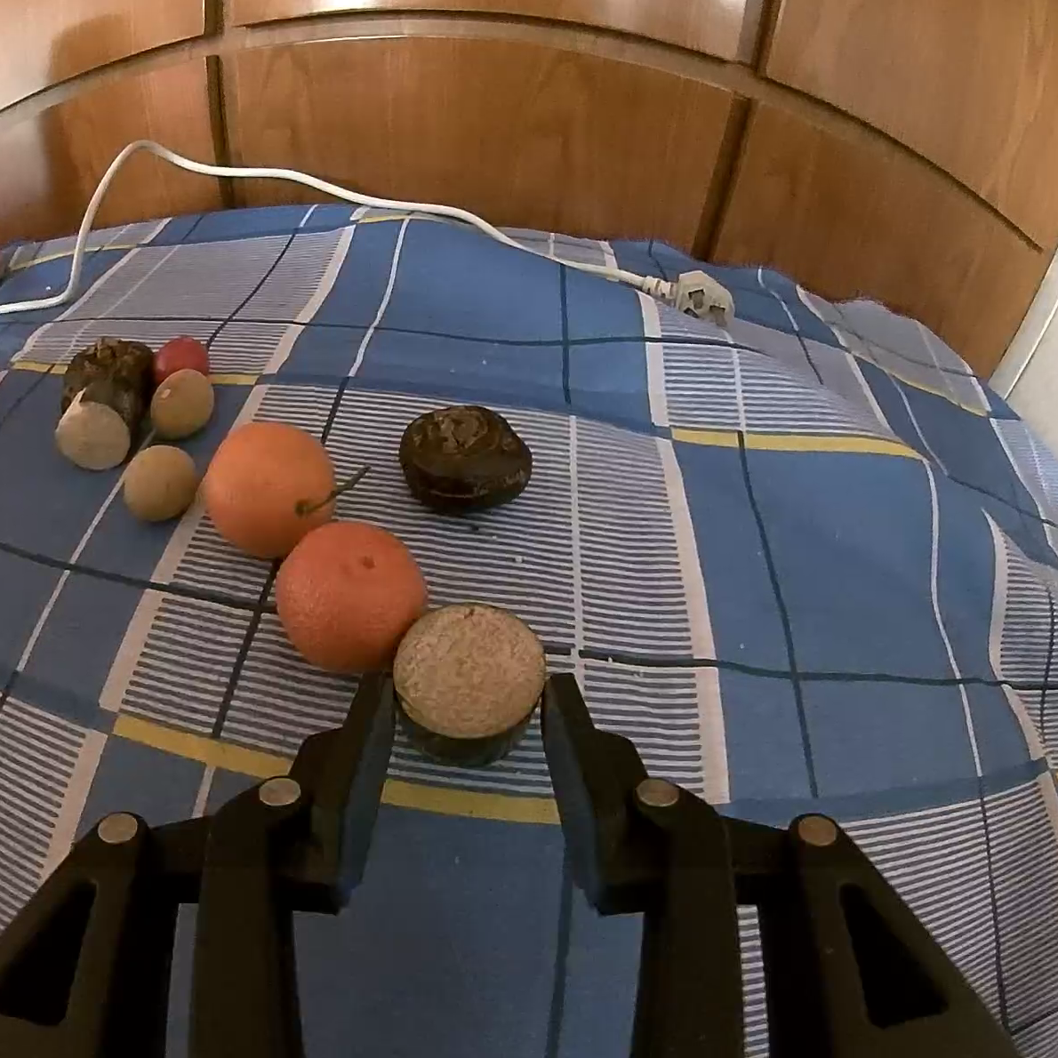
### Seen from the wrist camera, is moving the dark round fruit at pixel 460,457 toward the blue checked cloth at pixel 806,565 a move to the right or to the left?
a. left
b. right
b

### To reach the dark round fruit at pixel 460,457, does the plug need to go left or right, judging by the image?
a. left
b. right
a

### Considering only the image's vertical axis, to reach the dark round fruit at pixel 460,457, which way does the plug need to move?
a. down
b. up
a

